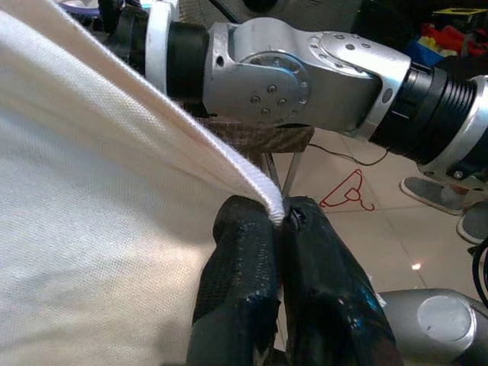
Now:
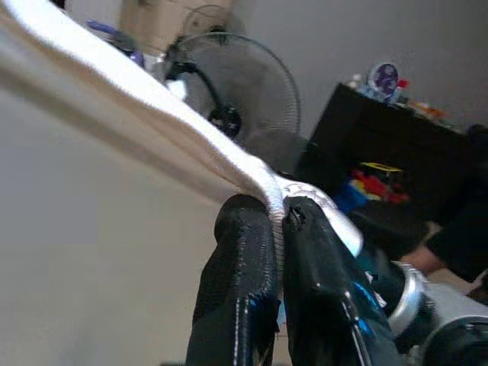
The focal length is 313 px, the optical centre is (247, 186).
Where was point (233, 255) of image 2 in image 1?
on the gripper
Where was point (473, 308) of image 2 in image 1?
out of view
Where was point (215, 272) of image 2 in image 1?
on the gripper
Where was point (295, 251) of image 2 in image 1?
on the gripper
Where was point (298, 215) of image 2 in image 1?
on the gripper
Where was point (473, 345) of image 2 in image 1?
out of view
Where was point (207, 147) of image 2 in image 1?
moved
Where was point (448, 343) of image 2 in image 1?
out of view
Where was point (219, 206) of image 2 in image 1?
on the gripper
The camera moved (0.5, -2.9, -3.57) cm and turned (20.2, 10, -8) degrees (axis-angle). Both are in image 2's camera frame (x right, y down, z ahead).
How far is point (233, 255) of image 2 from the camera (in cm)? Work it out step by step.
In image 1: it moves with the camera, so can't triangulate
Depth ≈ 6.7 cm
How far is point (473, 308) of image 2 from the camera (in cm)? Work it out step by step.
In image 1: out of view, so can't triangulate
Depth ≈ 22.5 cm
